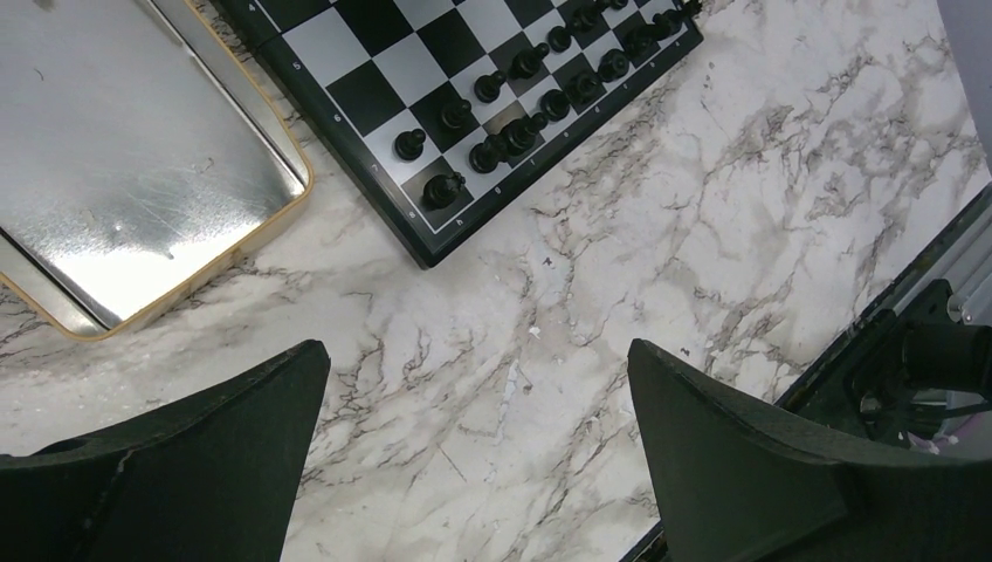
In which lateral direction, left or right, does the board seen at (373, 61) sit relative to the gripper? -> left
How far away does the board sit from the point where this was shot? Round it. -> 28 centimetres
